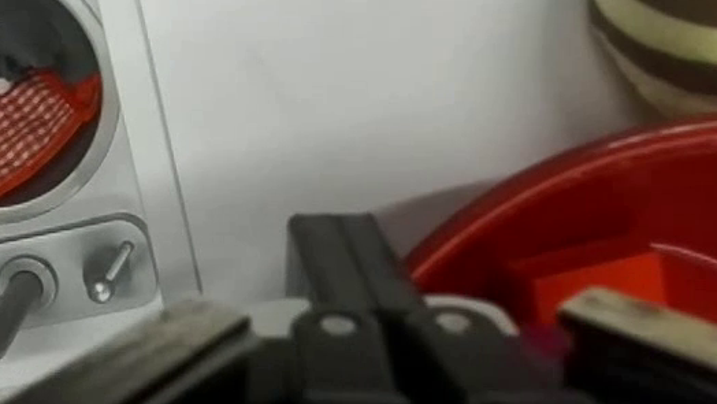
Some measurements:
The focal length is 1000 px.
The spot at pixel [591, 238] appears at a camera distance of 21.0 cm.
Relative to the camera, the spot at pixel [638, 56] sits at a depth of 19.8 cm.
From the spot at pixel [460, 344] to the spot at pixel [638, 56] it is 9.1 cm.
